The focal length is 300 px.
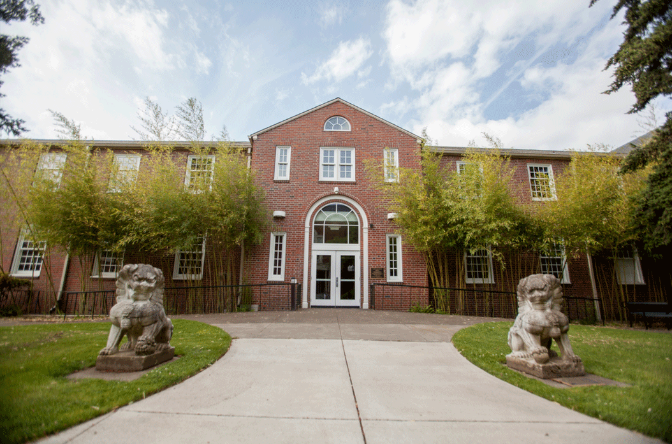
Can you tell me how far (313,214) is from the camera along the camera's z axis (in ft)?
36.0

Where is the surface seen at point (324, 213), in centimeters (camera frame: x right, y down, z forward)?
(-42, -31, 1107)

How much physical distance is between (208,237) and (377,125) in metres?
7.55

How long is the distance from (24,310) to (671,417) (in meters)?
15.5

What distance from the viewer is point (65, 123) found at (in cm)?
978

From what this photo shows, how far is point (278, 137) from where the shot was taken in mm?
11445

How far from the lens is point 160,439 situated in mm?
2016

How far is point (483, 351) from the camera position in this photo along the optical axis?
4.48 m

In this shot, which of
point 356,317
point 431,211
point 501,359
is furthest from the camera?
point 431,211

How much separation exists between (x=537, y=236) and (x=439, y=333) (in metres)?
5.96

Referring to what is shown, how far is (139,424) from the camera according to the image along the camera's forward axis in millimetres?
2221

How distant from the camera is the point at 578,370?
344 centimetres

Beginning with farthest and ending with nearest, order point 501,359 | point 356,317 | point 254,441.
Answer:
point 356,317 → point 501,359 → point 254,441

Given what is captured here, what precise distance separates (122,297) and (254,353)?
6.14ft

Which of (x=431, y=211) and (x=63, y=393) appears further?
(x=431, y=211)

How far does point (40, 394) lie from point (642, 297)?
16.5 metres

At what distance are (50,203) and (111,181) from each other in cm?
160

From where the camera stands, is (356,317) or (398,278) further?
(398,278)

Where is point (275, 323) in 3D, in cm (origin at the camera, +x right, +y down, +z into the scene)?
(-141, 234, 683)

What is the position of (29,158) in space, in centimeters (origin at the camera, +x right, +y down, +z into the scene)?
(-1015, -211, 977)

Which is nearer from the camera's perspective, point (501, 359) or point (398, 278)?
point (501, 359)

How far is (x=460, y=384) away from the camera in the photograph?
326cm

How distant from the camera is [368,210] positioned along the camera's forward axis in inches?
429
